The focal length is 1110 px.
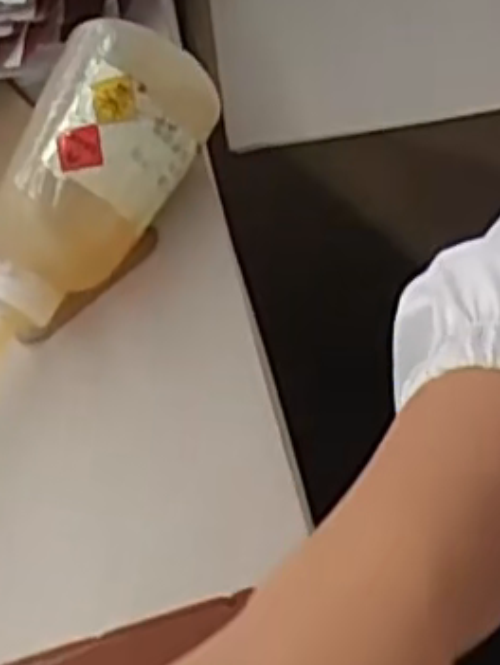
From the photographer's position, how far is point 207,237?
457 millimetres

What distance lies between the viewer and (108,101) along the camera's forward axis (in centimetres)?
41.2

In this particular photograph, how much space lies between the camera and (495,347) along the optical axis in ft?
1.095

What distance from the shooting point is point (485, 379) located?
328 millimetres

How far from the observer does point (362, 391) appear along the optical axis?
0.820m

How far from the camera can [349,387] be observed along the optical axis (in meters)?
0.818

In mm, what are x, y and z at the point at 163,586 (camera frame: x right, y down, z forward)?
(-31, 93, 421)

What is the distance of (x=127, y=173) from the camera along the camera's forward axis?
0.420 metres

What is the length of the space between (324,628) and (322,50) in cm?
46.3

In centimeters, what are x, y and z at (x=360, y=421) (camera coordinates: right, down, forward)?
(8.3, 6.5, 83.2)

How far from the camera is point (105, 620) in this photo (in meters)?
0.419

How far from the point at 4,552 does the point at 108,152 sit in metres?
0.150

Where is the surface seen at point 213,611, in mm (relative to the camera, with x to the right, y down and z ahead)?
(-12, 92, 381)

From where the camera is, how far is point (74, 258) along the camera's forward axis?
0.415m

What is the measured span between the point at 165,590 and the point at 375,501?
0.540 feet
